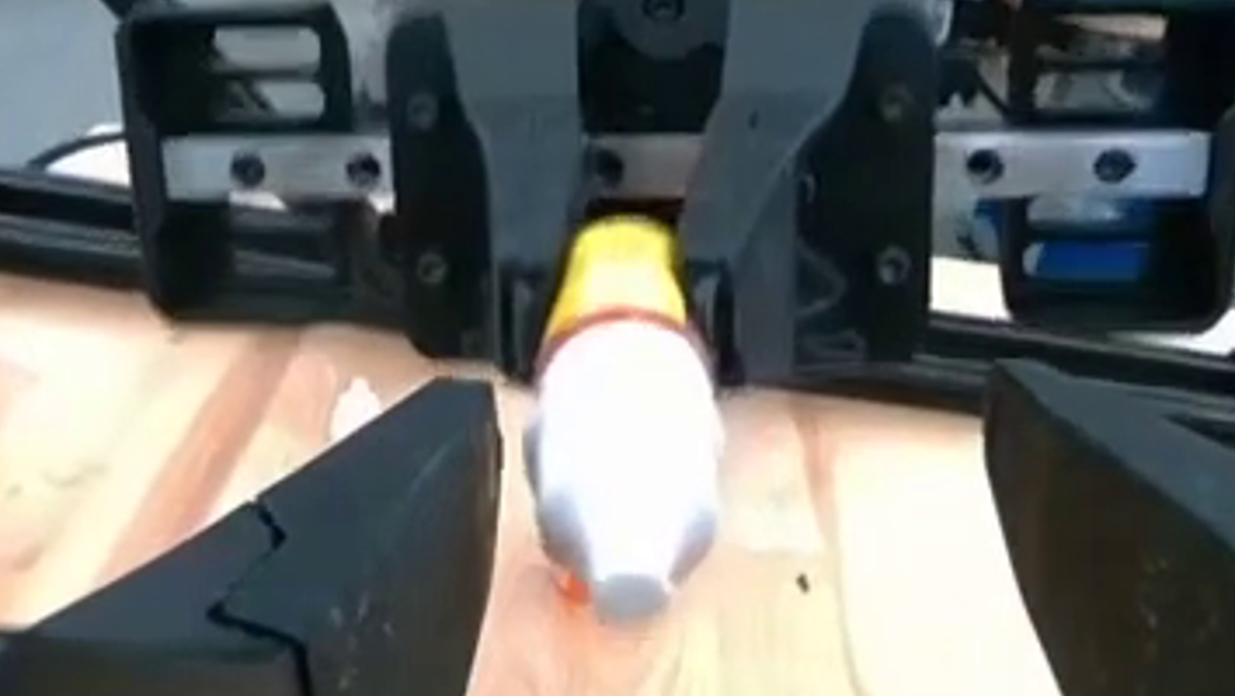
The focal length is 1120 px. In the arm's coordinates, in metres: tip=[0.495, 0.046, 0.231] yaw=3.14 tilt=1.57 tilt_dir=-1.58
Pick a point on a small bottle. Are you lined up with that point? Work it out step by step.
Small bottle: pixel (627, 433)
Spot straight below the gripper: below the picture
Offset right in the picture: about -0.013 m
Offset up in the picture: about -0.023 m, after correcting for the viewing angle (in raw pixels, the point is above the landing spot)
Picture right, in the arm's axes = (cos(yaw), sin(yaw)) = (cos(3.14), sin(3.14)) = (-1.000, 0.002)
Picture up, in the arm's axes = (-sin(yaw), cos(yaw)) = (-0.002, -1.000)
Move = offset right * picture right + offset up * picture up = -0.013 * (-1.000, 0.002) + (-0.023) * (-0.002, -1.000) = (0.013, 0.023) m
Goal = tip + move = (0.495, 0.046) + (0.013, 0.023) = (0.508, 0.069) m
Length of the move = sqrt(0.013^2 + 0.023^2) = 0.026 m
Lined up (within 0.02 m)? 0.026 >= 0.02, so no
